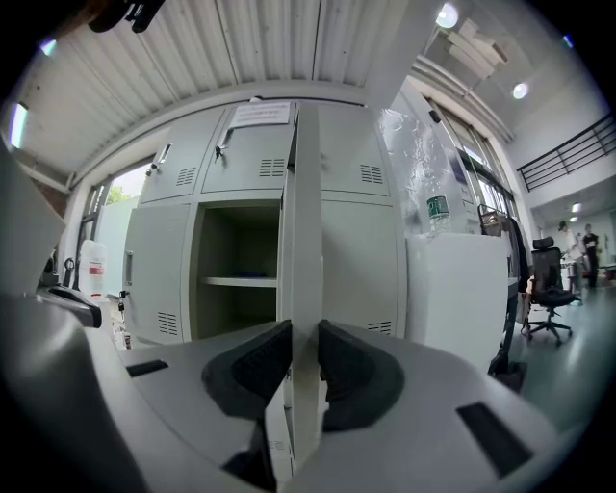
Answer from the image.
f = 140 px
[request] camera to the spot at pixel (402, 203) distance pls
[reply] 14.9 in
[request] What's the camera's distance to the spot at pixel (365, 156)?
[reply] 15.6 in
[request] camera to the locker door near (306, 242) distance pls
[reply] 4.2 in
